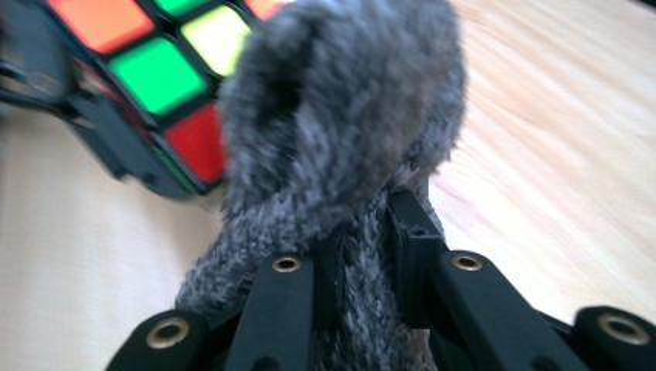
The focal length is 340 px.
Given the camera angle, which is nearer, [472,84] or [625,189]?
[625,189]

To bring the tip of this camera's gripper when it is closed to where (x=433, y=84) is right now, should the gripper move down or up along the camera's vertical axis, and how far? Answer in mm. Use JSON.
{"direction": "up", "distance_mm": 31}

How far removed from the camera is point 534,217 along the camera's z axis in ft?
0.67

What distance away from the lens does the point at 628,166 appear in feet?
0.75

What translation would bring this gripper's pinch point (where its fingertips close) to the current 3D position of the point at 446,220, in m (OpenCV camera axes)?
(0.063, 0.015, 0.090)

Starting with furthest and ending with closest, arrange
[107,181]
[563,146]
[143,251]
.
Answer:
[563,146] → [107,181] → [143,251]

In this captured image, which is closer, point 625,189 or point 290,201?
point 290,201

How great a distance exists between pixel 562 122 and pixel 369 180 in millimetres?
246

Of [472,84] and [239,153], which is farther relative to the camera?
[472,84]

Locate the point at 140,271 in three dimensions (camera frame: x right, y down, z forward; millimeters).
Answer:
(-100, 46, 179)

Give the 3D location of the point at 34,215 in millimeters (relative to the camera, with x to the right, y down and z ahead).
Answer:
(-172, 18, 196)

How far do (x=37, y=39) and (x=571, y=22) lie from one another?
0.43 metres

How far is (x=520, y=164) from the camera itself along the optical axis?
0.23 meters

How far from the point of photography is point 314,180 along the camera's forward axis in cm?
7.6

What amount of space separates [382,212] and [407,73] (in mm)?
34

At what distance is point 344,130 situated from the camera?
0.07 m

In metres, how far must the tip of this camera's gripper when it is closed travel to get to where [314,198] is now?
0.04

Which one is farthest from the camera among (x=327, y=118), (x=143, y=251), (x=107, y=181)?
(x=107, y=181)

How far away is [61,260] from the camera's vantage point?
18.1 centimetres

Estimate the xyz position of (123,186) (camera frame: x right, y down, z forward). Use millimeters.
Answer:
(-129, 1, 211)

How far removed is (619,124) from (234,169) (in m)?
0.30

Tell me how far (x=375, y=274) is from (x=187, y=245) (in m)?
0.14

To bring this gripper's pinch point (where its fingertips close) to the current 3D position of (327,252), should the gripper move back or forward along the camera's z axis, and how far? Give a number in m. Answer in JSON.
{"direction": "back", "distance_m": 0.035}

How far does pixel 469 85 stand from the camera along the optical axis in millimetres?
276

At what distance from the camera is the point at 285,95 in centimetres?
7.5

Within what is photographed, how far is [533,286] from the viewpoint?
0.587 ft
